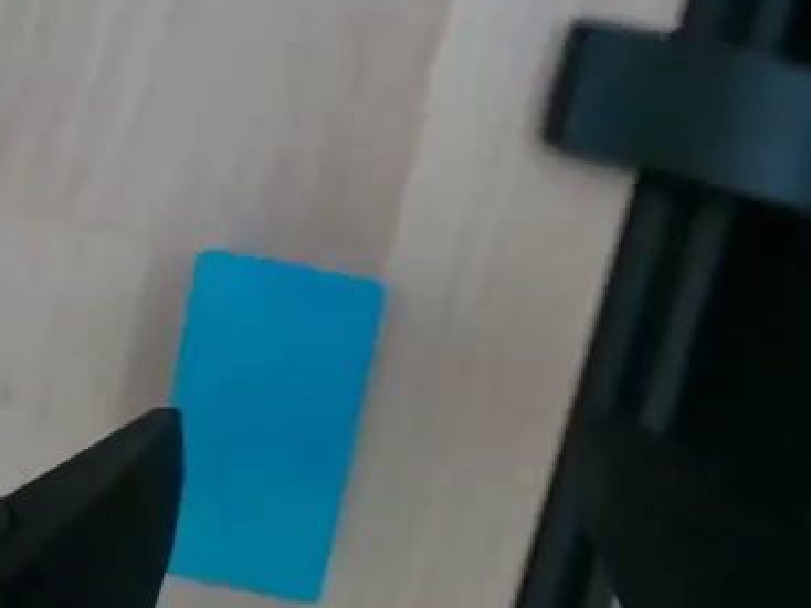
lateral delta fingertips to the blue block at (x=279, y=425) Something like 1.5 centimeters left.
Along the approach direction, how far must the gripper still advance to reach the blue block at (x=279, y=425)? 1.4 centimeters along the approach axis.
